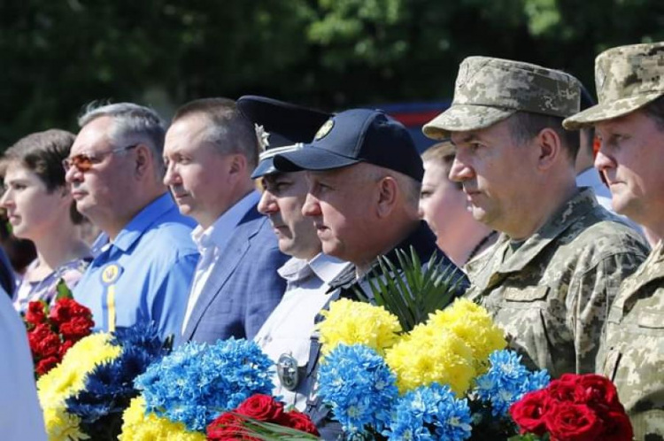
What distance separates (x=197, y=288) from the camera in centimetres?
1220

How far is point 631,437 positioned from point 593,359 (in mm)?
1408

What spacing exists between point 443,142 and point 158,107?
29.6 m

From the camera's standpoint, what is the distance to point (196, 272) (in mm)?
12477

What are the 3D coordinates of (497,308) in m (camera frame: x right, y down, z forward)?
(0.50, 0.27, 8.16)

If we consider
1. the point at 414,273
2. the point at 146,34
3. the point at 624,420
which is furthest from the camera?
the point at 146,34

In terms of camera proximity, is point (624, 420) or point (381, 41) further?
point (381, 41)

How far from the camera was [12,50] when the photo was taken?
3769 cm

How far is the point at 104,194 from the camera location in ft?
44.8

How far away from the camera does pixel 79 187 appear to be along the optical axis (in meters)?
13.7

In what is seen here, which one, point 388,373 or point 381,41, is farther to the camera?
point 381,41

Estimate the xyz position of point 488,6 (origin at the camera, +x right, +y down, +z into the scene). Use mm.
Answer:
(2222, -3040, 38250)

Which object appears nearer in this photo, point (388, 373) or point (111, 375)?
point (388, 373)

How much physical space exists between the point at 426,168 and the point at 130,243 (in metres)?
1.54

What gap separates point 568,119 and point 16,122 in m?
29.5

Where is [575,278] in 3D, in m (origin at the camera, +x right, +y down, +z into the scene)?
(0.70, 0.17, 7.78)

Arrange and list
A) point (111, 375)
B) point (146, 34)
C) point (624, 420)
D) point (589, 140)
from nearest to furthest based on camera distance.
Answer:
point (624, 420)
point (111, 375)
point (589, 140)
point (146, 34)

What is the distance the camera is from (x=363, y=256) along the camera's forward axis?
9047 millimetres

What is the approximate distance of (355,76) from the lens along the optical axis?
4428cm

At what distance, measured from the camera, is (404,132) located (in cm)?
947

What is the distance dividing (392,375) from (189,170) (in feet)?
18.9

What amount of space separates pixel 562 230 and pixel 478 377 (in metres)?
1.13

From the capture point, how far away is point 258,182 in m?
13.1
